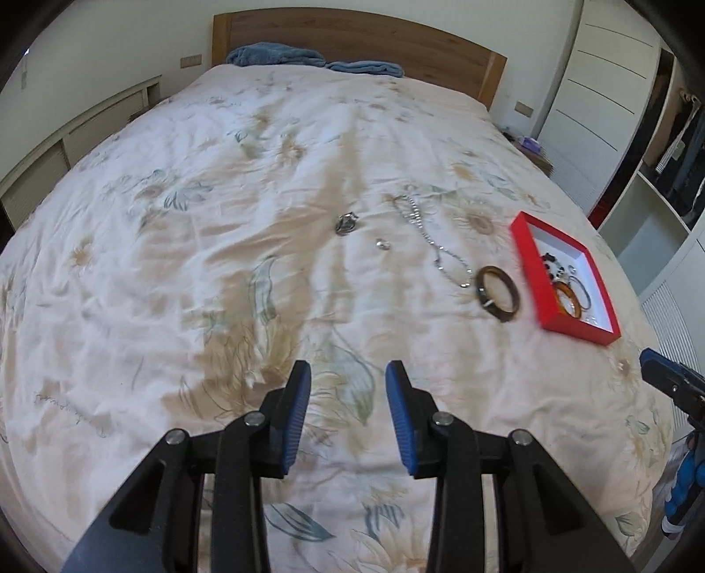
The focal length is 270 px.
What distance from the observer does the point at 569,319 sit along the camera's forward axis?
262 mm

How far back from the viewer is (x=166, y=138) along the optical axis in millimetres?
478

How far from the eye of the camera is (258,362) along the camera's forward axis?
21.4 centimetres

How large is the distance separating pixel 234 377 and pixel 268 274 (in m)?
0.106

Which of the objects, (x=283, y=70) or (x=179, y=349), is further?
(x=283, y=70)

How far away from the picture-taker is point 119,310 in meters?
0.198

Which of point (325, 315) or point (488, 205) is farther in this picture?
point (488, 205)

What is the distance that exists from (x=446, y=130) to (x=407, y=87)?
0.506m

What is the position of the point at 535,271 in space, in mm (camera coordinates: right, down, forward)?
(262, -36, 315)

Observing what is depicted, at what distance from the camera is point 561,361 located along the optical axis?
10.29 inches

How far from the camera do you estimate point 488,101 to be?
1299 mm

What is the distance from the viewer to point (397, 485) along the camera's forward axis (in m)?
0.167

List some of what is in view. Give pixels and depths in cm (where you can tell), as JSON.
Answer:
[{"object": "box", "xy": [524, 251], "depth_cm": 34.8}, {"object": "brown bangle", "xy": [480, 287]}]

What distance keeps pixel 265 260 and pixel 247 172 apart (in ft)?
0.686

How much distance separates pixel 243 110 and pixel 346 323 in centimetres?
70.4

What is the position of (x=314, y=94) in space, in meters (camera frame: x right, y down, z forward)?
(-0.124, -0.723, 0.761)

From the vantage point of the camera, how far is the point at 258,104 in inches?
24.92
